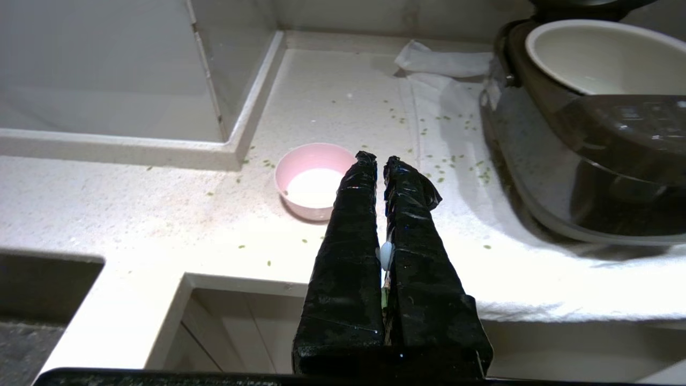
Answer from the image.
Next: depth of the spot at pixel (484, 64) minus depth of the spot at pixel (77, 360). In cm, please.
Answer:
39.0 centimeters
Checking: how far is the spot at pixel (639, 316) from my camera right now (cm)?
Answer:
40.7 centimeters
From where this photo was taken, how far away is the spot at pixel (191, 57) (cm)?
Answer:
42.2 centimeters
